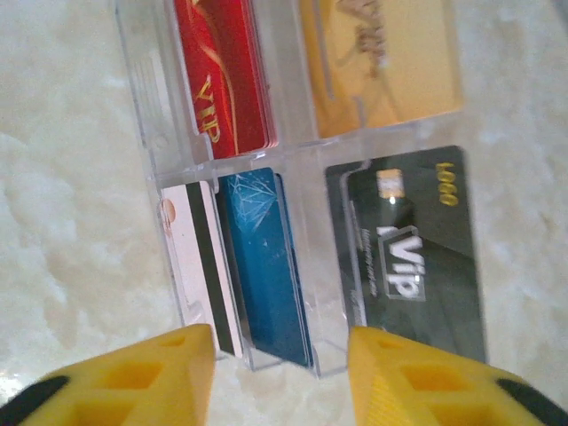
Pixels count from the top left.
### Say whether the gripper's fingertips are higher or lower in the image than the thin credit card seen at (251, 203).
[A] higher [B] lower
B

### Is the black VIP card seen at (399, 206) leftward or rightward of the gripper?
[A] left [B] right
B

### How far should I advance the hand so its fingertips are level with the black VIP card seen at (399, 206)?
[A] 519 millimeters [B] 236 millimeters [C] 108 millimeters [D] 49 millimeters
D

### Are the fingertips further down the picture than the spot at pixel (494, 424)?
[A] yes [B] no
B

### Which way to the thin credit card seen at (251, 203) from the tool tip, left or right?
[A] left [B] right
A

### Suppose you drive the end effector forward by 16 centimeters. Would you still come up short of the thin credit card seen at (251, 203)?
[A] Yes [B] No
B

